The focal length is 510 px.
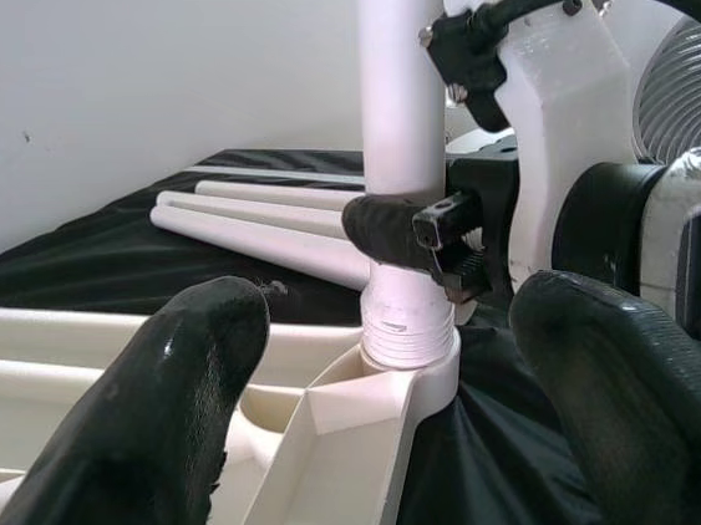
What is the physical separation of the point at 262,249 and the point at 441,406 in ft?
0.717

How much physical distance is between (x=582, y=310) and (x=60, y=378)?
286mm

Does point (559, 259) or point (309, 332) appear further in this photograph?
point (309, 332)

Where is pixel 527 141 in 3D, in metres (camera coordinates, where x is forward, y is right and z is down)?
(0.150, 0.052, -0.036)

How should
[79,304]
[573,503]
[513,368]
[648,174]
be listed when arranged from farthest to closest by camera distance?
1. [79,304]
2. [513,368]
3. [573,503]
4. [648,174]

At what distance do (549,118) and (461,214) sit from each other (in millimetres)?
43

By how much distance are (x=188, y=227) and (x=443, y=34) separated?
1.294ft

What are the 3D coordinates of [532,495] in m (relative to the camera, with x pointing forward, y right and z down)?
(0.212, 0.078, 0.100)

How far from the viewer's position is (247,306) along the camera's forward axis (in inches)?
3.57

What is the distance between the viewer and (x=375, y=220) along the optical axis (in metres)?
0.213

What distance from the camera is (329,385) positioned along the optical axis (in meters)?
0.242

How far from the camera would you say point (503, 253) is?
16.9cm

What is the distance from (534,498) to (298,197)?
14.23 inches

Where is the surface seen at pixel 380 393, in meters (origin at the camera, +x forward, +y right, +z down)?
(0.238, 0.014, 0.062)

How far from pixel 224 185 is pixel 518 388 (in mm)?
444

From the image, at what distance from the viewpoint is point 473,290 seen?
18.4 centimetres

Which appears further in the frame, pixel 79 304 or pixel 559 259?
pixel 79 304

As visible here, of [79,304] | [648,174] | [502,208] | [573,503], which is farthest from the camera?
[79,304]

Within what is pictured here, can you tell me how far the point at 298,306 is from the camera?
368 mm

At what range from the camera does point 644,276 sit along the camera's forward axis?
13.1cm

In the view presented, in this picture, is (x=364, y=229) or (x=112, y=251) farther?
(x=112, y=251)

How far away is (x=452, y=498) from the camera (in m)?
0.213

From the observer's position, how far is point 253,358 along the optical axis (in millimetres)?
94
